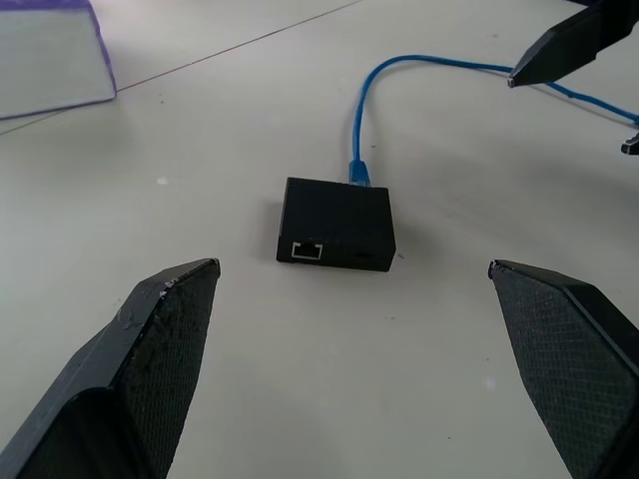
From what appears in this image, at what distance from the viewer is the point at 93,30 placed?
237 millimetres

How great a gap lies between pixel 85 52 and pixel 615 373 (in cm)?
29.9

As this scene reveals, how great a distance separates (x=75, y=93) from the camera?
0.255 meters

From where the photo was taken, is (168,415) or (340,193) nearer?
(168,415)

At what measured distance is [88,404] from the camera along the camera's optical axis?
54 mm

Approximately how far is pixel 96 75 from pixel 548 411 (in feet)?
0.981

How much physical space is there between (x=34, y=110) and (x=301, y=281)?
8.24 inches

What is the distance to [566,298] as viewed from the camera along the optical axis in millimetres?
72

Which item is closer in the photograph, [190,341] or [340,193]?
[190,341]

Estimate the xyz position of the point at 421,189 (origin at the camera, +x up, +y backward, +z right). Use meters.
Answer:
(0.031, -0.239, 0.062)

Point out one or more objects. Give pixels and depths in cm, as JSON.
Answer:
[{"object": "small black box", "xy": [336, 223], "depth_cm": 19.0}]

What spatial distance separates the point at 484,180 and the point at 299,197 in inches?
5.11

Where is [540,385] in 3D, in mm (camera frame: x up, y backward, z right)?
(-30, -79, 45)

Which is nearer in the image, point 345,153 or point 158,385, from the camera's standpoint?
point 158,385

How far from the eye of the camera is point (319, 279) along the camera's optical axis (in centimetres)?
18.5

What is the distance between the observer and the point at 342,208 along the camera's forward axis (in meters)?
0.198

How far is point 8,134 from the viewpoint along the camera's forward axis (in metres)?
0.231

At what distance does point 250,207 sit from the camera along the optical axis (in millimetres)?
215
